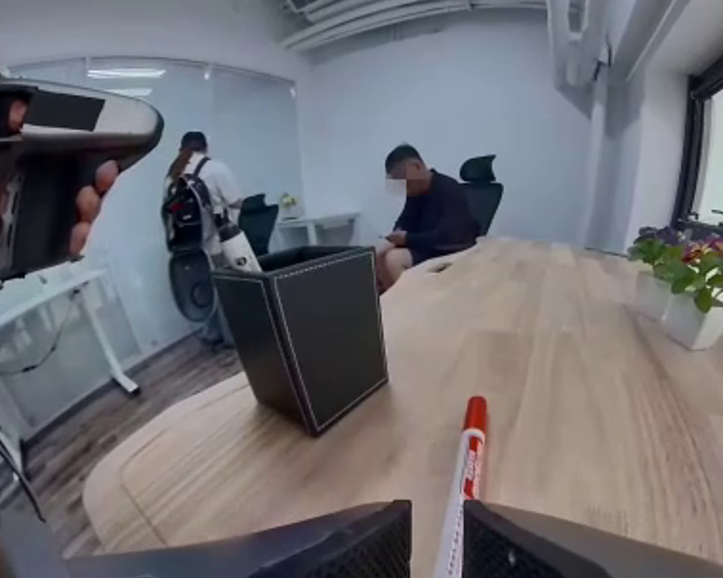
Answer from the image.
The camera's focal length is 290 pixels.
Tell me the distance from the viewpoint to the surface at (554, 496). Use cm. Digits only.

10.7

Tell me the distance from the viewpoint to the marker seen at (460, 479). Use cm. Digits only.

12.3

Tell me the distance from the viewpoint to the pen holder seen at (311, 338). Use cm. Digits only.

18.1

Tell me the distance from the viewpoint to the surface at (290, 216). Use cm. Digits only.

341.1

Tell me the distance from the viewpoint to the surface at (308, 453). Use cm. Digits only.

17.8

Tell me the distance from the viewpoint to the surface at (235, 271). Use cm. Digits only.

18.7

